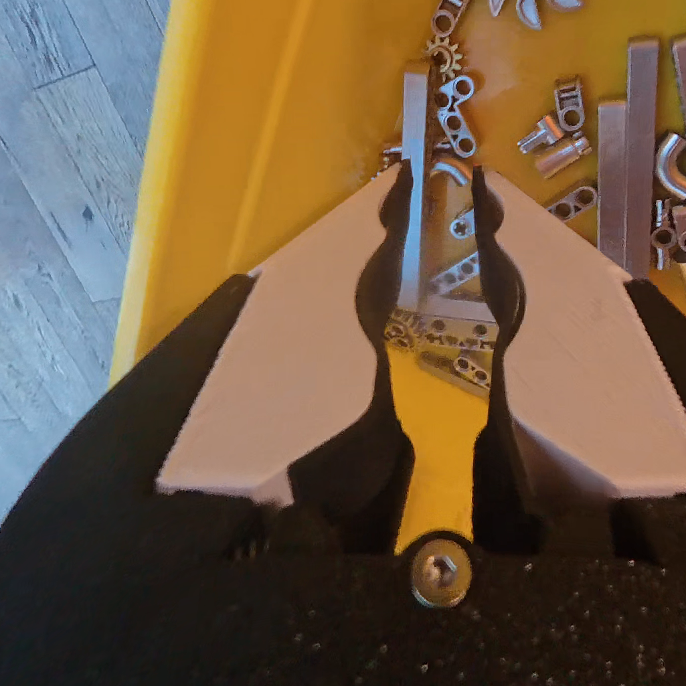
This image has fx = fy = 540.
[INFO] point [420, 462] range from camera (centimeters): 19.6
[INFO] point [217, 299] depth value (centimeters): 9.7
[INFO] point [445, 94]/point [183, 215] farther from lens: point [445, 94]
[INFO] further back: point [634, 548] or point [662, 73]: point [662, 73]
